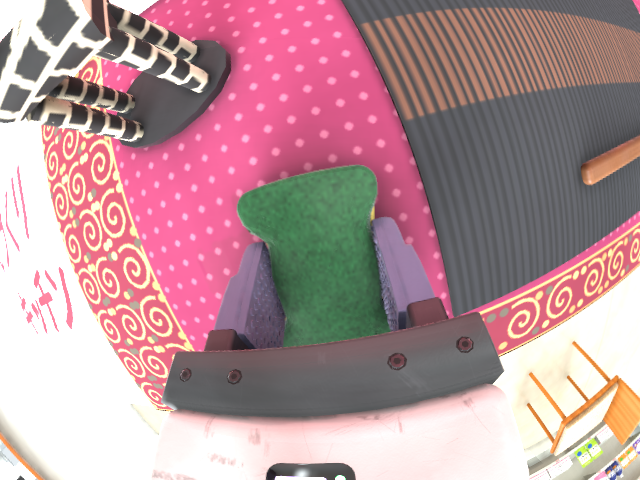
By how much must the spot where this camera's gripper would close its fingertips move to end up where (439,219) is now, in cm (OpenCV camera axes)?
(6.4, -2.1, 0.2)

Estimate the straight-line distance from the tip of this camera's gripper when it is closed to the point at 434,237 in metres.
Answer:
0.065

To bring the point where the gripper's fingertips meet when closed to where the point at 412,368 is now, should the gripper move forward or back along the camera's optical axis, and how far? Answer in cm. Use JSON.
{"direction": "back", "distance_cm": 7.8}

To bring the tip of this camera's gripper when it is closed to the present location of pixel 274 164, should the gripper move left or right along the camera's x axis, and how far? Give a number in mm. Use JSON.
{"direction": "left", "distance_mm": 28}

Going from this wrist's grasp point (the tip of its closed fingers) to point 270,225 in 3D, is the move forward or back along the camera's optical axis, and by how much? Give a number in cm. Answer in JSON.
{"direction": "back", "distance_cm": 1.8}

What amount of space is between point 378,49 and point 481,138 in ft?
0.249

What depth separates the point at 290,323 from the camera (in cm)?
12.6

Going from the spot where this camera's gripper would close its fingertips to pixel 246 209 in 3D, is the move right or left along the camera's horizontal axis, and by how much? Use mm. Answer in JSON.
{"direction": "left", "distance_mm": 35}

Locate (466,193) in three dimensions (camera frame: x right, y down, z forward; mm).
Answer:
(82, -26, 128)

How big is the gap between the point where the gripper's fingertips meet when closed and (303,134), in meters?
0.068

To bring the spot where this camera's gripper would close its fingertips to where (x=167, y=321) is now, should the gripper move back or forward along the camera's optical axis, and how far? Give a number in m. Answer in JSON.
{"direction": "forward", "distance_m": 0.041}

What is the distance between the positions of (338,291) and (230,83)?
13.1 cm

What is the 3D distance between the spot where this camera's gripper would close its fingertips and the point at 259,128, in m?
0.080

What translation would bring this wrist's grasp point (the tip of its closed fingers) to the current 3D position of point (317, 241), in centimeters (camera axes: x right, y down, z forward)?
(-0.4, -0.9, -1.9)

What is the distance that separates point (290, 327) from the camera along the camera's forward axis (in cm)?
12.6

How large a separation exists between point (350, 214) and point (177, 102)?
0.399 feet

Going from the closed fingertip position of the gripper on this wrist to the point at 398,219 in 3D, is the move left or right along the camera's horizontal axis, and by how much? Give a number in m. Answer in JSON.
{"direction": "right", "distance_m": 0.041}

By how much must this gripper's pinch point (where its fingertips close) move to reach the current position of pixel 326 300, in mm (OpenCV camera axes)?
(0, 18, -12)

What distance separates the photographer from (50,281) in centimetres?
18.7

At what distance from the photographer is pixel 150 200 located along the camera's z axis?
14.8cm
